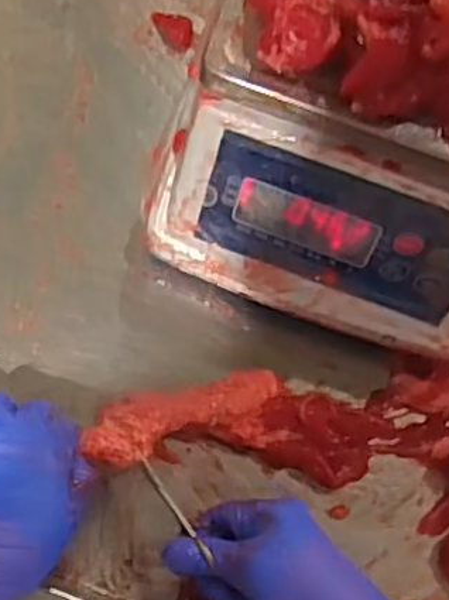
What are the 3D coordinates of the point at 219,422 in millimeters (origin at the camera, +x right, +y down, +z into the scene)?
(-3, 81, 529)

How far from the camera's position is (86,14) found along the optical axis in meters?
0.626

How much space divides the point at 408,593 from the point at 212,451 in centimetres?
16.2

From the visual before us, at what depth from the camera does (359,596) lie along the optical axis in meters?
0.409

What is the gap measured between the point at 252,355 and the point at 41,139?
0.214 m

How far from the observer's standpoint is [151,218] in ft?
1.743

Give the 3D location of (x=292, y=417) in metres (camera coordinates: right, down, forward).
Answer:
(0.045, 0.078, 0.537)

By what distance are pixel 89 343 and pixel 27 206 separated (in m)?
0.107

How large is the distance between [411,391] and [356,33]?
239 millimetres

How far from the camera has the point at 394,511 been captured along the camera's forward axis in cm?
54.2

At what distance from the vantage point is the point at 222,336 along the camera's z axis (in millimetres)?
553

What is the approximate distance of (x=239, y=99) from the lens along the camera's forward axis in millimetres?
466

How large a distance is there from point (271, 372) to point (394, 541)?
14.1 cm

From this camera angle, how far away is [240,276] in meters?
0.531

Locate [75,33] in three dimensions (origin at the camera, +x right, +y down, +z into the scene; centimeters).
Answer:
(-10.8, -18.8, 62.3)

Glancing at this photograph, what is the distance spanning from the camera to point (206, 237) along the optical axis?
1.719ft

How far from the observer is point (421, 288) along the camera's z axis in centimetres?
51.3

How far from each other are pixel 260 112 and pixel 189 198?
0.072 metres
